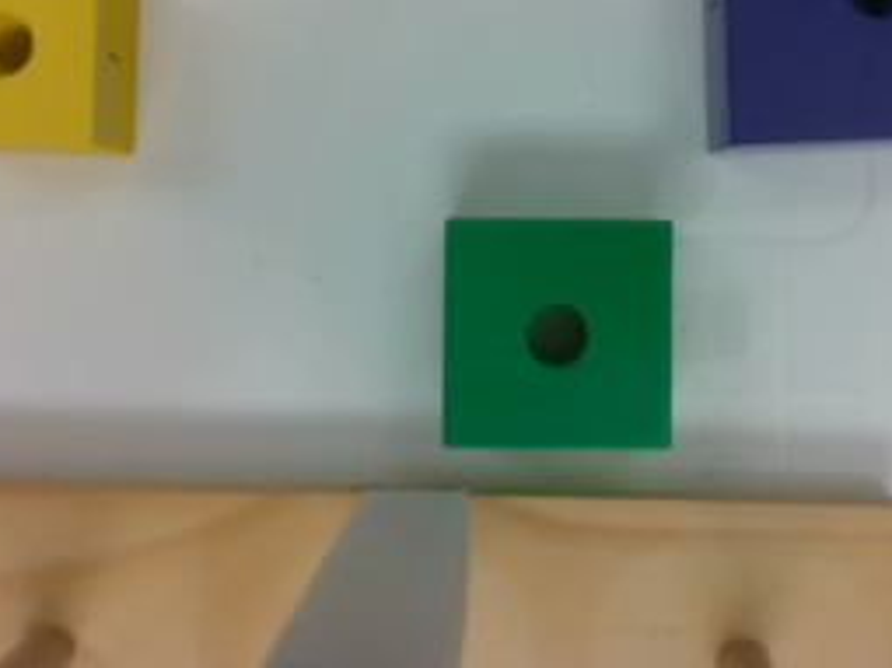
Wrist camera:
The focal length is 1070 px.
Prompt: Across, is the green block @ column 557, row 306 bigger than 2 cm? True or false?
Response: True.

